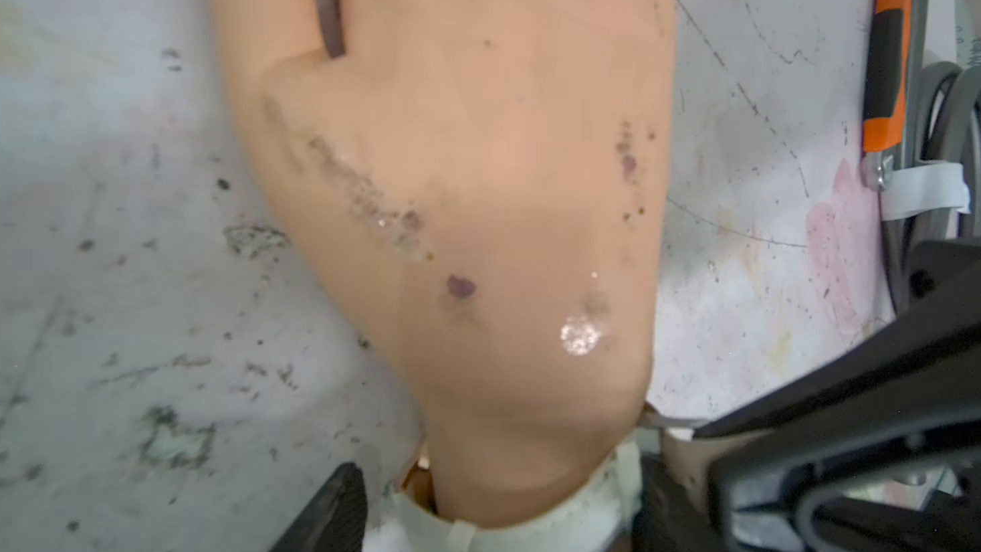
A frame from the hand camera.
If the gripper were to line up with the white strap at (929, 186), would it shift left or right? right
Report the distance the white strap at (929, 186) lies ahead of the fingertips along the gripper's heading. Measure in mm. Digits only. 173
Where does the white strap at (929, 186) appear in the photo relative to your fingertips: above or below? above
